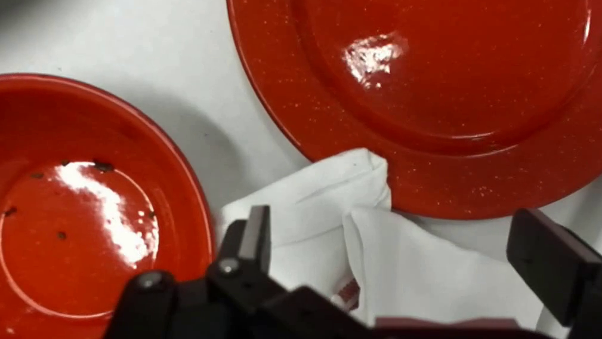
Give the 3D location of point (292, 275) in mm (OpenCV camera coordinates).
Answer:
(-4, 50, 208)

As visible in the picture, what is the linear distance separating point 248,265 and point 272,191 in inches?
3.61

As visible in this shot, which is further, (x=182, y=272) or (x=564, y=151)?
(x=564, y=151)

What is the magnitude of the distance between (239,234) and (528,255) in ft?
0.319

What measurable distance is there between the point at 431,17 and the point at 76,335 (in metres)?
0.266

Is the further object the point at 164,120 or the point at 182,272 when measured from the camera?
the point at 164,120

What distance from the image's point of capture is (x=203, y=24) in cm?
25.4

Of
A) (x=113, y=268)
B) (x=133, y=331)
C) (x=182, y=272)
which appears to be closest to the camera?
(x=133, y=331)

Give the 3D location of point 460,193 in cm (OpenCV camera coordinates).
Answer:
(8.8, 1.3, 24.1)

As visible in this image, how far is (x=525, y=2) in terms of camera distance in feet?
0.846

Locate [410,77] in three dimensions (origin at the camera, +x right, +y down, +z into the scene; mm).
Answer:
(64, -54, 256)

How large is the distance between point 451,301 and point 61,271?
0.732 feet

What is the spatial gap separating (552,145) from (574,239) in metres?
0.134

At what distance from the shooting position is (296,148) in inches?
10.12

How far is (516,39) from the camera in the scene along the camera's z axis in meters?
0.258

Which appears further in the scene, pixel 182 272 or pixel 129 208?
pixel 129 208

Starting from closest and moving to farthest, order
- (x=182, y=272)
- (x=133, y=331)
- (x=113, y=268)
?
(x=133, y=331) < (x=182, y=272) < (x=113, y=268)

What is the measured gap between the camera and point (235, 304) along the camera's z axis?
102 mm

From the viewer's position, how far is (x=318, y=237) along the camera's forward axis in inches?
8.14

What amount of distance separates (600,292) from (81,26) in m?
0.269

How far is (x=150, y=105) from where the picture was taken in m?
0.253

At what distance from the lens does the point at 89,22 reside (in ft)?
0.824

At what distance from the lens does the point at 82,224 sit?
246 mm
